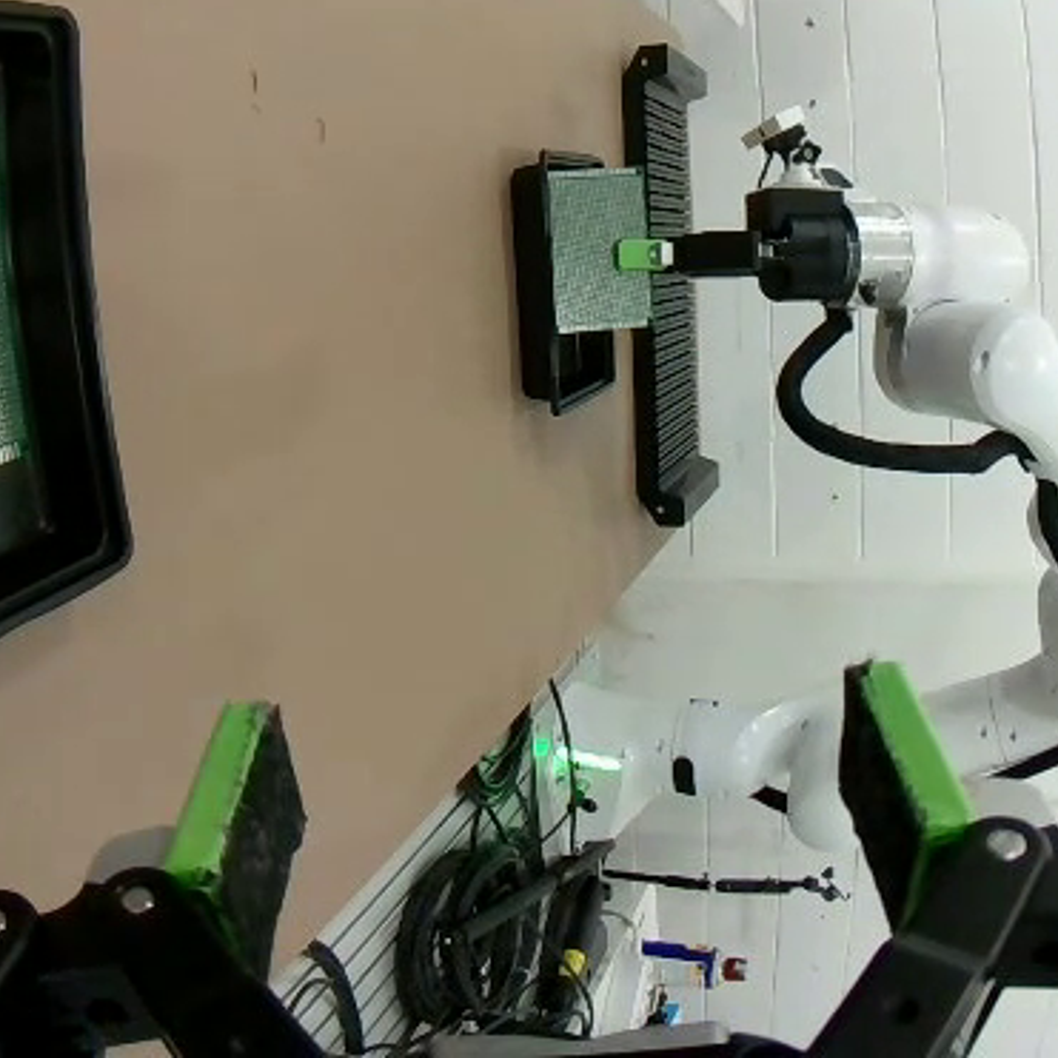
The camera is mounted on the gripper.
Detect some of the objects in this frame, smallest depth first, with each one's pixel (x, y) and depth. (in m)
- black plastic tray: [557, 369], 0.736 m
- coiled black cable: [443, 976], 0.844 m
- black slotted rack: [660, 84], 1.013 m

